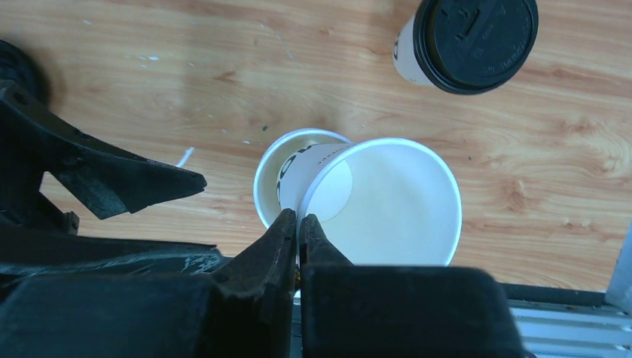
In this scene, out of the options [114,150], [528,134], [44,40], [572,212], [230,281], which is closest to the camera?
[230,281]

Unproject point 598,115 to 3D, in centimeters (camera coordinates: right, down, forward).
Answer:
(32.4, -7.3, 37.2)

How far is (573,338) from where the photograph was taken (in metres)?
0.443

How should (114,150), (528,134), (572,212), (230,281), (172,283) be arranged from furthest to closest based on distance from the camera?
(572,212) → (528,134) → (114,150) → (230,281) → (172,283)

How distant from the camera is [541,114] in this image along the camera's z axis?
1.202 ft

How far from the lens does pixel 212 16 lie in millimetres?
320

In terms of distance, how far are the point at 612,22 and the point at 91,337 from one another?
50.1 centimetres

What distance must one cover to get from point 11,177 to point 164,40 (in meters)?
0.216

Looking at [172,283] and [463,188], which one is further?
[463,188]

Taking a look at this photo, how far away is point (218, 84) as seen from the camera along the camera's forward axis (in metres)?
0.335

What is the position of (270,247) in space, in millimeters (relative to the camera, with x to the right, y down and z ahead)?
(-14, 20, 97)

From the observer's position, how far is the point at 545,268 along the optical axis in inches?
16.25

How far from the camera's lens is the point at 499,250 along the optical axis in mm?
402

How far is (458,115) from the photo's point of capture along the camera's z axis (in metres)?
0.360

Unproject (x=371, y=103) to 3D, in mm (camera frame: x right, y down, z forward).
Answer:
(60, -82, 351)

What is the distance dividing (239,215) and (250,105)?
123 mm

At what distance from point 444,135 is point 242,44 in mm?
239

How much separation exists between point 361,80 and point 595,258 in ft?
1.239

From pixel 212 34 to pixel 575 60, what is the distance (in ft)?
1.288

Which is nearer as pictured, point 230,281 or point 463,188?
point 230,281

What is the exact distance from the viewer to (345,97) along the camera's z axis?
1.141 ft

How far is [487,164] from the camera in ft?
1.232

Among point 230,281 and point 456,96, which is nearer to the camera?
point 230,281
